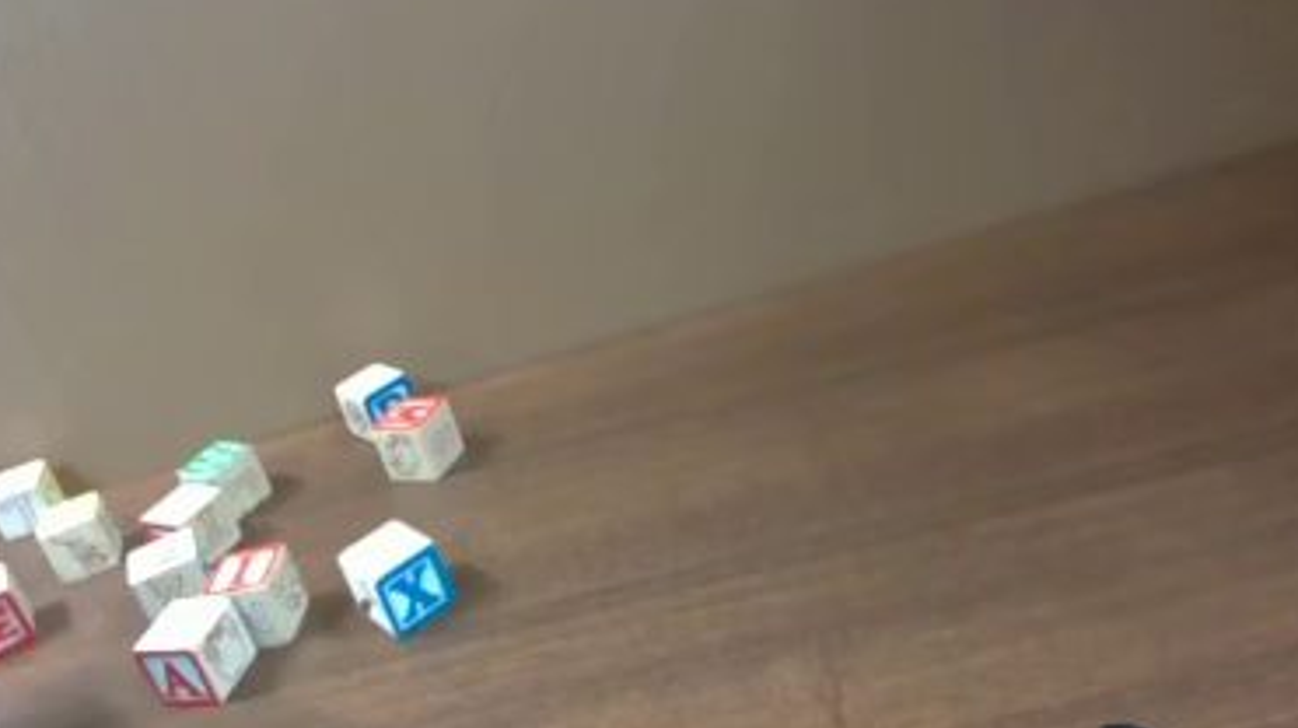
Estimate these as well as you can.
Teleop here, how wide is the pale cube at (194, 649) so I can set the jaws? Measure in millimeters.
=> 40 millimeters
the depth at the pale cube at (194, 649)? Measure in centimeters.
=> 42.4 centimeters
